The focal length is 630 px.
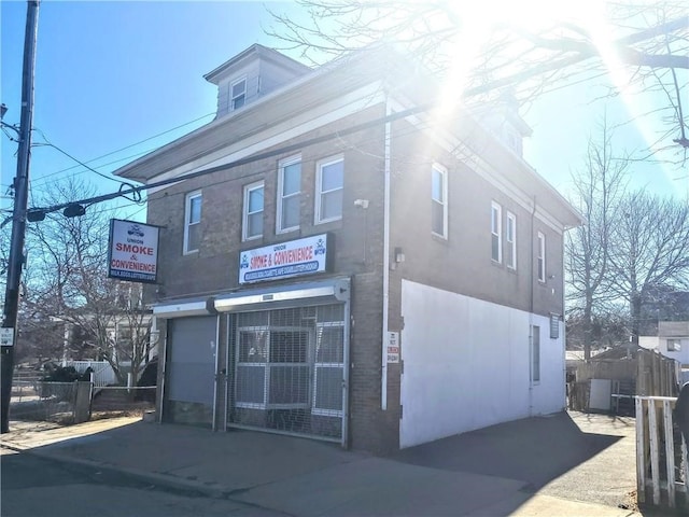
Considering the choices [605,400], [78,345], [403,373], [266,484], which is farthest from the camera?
[78,345]

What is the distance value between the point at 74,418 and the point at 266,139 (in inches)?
353

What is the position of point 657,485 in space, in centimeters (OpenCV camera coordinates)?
(358, 260, 722)

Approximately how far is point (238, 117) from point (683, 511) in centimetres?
1132

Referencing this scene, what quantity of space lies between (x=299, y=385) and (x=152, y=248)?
5.86 m

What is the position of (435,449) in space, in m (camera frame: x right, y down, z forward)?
(1.68, 3.53, 11.65)

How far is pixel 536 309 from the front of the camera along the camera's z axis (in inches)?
768

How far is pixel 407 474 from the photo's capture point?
9.48 m

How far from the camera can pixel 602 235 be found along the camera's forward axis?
32781mm

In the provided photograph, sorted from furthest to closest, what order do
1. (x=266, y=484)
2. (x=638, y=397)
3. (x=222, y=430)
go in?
(x=222, y=430) → (x=266, y=484) → (x=638, y=397)

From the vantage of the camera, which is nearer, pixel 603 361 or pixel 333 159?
pixel 333 159

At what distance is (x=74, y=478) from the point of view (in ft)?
32.4

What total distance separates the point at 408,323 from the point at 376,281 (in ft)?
3.95

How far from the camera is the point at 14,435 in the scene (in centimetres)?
1468

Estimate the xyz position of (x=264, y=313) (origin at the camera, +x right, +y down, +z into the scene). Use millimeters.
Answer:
(-1738, 1202, 13656)

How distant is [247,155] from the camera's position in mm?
14867

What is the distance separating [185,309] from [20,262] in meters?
4.43

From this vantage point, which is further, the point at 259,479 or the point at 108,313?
the point at 108,313

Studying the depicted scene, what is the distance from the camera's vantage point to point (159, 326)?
16812mm

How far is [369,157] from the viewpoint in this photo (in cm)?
1185

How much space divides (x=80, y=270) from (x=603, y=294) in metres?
26.0

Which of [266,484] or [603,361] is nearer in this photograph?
[266,484]

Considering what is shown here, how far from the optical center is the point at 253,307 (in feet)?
44.5
